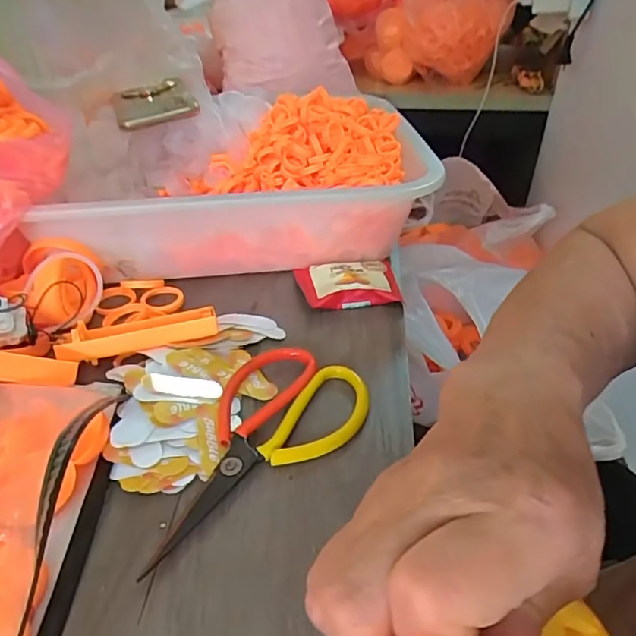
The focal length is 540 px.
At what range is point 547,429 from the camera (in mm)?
177

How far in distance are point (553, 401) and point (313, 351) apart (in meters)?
0.227

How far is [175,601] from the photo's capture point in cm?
25.8

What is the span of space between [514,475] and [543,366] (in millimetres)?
80

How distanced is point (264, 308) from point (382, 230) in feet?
0.404

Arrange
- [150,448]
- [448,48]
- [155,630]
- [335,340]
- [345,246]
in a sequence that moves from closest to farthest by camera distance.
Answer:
[155,630]
[150,448]
[335,340]
[345,246]
[448,48]

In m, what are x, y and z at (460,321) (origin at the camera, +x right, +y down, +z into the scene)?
(0.219, 0.005, 0.835)

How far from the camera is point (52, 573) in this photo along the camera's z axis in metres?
0.265

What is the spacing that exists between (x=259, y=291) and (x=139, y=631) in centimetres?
28.9

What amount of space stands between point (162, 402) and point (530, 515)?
0.825ft

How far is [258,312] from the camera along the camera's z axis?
44.4 cm

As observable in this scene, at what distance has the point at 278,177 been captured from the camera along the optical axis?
53.1 cm

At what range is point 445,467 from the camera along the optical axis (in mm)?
150

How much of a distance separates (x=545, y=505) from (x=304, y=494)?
0.191m

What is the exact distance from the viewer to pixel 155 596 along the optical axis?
260mm

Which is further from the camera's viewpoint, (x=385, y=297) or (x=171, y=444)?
(x=385, y=297)

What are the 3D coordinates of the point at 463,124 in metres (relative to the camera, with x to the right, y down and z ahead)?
(0.250, -0.334, 0.936)

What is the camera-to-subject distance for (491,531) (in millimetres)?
129

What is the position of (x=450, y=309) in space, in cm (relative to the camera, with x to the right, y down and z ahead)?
(20.0, -1.3, 82.3)

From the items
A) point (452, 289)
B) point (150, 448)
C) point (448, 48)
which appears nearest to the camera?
point (150, 448)

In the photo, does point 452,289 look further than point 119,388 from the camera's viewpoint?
Yes

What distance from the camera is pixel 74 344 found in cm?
37.1

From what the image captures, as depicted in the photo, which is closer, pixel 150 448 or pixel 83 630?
pixel 83 630
